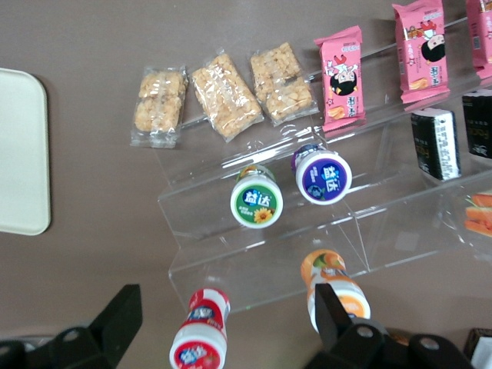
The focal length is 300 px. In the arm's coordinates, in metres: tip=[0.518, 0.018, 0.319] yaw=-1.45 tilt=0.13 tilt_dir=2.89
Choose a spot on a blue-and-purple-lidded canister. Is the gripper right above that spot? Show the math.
Blue-and-purple-lidded canister: pixel (324, 174)
Spot straight below the gripper: (247, 199)
Gap right in the picture ≈ 0.078 m
Gap up in the picture ≈ 0.025 m
Picture right, in the arm's axes = (cos(yaw), sin(yaw)) = (cos(-1.45), sin(-1.45)) = (0.121, -0.993)
Picture up, in the arm's axes = (-sin(yaw), cos(yaw)) = (0.993, 0.121)
Move = gap right * picture right + gap up * picture up = 0.078 * (0.121, -0.993) + 0.025 * (0.993, 0.121) = (0.034, -0.074) m
Target = tip + move = (0.518, 0.018) + (0.034, -0.074) = (0.552, -0.056) m
Length of the move = sqrt(0.034^2 + (-0.074)^2) = 0.081 m
Lined up (within 0.02 m)? 0.081 >= 0.02, so no
